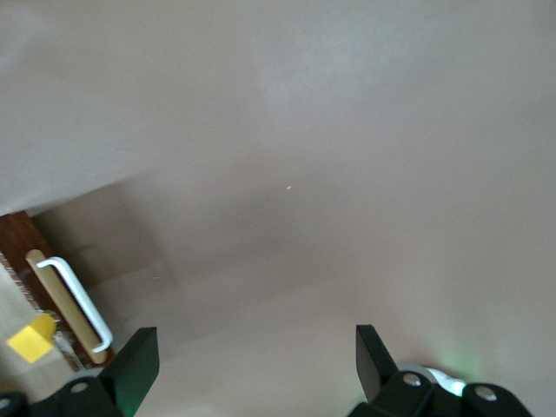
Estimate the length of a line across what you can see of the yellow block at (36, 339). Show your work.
Physical span ≈ 5.0 cm
Edges: (26, 326), (46, 352)
Apparent span = √((46 - 26)² + (352 - 326)²) = 33 px
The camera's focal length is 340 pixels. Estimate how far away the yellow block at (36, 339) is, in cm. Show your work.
Distance = focal length · physical span / apparent span = 340 · 5.0 / 33 = 51.5 cm
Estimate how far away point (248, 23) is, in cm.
52.4
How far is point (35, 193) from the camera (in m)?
0.620
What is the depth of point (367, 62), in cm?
53.4
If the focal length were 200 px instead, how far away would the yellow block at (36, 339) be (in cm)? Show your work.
Distance = focal length · physical span / apparent span = 200 · 5.0 / 33 = 30.3 cm
